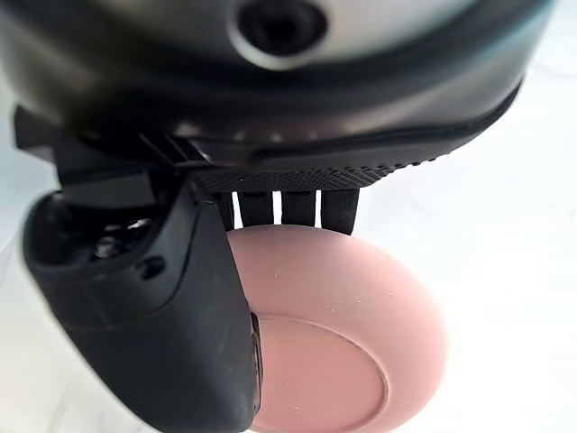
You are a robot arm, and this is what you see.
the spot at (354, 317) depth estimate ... 9.7 cm
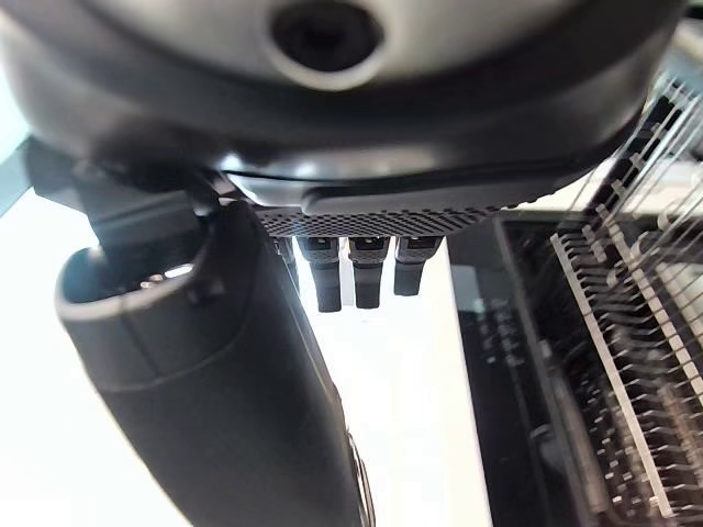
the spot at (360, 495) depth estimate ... 9.2 cm
